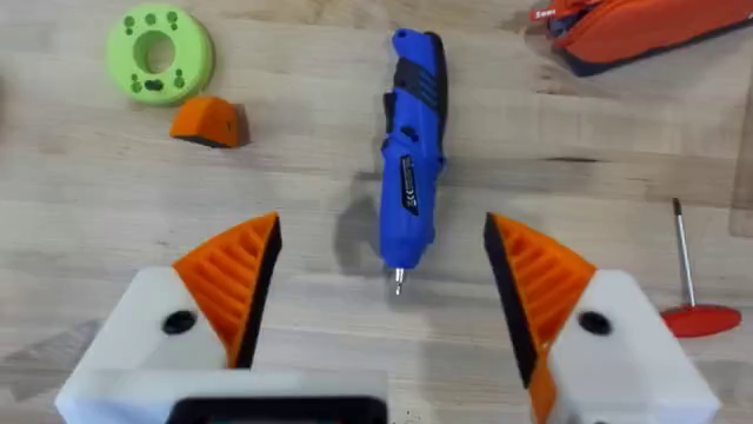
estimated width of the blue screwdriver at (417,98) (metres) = 0.054
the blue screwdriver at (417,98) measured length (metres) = 0.199
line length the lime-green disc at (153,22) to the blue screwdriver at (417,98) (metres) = 0.245
